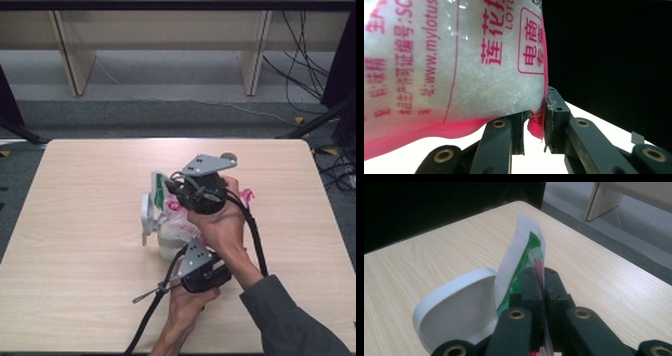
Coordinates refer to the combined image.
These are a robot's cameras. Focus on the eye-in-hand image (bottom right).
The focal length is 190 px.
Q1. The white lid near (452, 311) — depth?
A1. roughly 13.8 cm

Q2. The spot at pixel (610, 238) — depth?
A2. roughly 165.0 cm

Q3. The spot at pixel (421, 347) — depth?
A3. roughly 27.7 cm

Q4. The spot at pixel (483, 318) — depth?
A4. roughly 17.3 cm

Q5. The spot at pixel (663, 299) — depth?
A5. roughly 35.9 cm

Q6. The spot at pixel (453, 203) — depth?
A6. roughly 88.8 cm

